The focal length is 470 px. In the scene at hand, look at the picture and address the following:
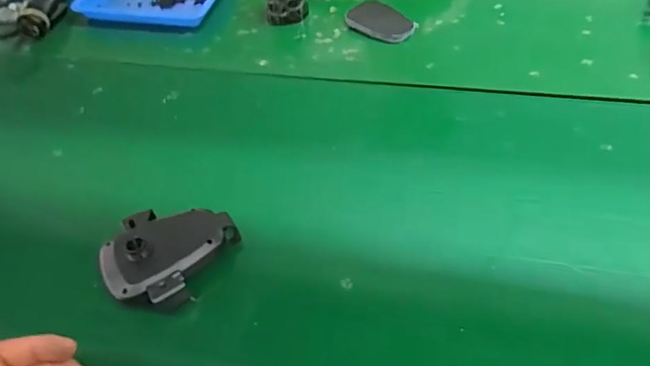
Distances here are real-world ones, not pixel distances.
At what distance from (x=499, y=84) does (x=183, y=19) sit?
48.2cm

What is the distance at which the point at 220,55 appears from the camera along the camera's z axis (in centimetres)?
66.1

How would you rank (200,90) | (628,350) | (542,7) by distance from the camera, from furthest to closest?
(542,7) > (200,90) > (628,350)

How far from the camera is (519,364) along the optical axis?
544 millimetres

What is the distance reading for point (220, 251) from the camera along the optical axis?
448mm

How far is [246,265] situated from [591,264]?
0.397m

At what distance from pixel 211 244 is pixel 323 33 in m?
0.389

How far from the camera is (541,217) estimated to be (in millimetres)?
566

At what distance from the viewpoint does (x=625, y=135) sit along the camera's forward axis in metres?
0.536

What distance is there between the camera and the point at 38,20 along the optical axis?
2.326ft

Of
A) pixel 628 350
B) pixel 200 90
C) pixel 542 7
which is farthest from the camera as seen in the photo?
pixel 542 7

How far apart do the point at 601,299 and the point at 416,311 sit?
21.0cm

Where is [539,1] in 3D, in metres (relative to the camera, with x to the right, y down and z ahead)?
(0.331, -0.280, 0.699)

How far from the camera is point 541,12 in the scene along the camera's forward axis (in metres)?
0.672

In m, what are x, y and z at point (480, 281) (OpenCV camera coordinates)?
(0.187, 0.118, 0.567)

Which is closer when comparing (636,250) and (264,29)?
(636,250)

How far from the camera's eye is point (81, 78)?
602 mm

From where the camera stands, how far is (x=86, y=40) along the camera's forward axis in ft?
2.374

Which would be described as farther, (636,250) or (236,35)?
(236,35)

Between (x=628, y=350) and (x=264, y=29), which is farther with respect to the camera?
(x=264, y=29)

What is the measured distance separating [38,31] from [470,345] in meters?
0.748

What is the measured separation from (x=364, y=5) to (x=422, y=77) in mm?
173

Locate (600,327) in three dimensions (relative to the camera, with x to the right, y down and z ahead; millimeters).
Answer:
(311, 162, 530)
